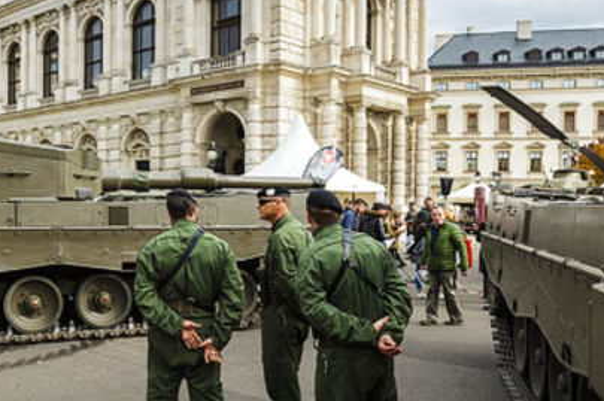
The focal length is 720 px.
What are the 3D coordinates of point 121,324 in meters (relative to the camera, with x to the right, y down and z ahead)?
(-2.21, 1.51, 8.50)

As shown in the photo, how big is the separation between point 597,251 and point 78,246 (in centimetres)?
563

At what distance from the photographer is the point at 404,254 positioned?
58.1ft

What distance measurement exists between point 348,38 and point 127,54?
8.10 meters

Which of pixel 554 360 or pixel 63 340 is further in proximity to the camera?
pixel 63 340

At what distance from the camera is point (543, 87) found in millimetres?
59772

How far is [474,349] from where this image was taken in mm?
8444

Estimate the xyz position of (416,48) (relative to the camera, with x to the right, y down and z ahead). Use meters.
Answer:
(4.09, -5.69, 28.22)

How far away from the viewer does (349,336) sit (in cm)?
365

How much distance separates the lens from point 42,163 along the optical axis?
28.1ft

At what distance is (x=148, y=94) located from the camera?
24.8m

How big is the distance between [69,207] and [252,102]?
14.3m

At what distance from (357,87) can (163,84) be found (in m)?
6.53

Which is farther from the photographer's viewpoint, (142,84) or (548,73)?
(548,73)

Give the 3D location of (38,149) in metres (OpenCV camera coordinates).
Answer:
(-3.29, -0.64, 8.53)

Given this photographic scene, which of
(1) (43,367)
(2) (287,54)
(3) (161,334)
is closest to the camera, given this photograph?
(3) (161,334)

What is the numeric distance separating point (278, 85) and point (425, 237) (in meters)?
12.1

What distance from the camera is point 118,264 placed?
8.32m

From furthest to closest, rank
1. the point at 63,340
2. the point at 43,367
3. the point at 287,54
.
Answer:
the point at 287,54 → the point at 63,340 → the point at 43,367

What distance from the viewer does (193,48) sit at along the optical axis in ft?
77.6

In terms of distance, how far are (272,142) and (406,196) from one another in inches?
251

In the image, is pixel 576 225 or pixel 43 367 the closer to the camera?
pixel 576 225

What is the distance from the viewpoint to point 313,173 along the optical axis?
1677 centimetres
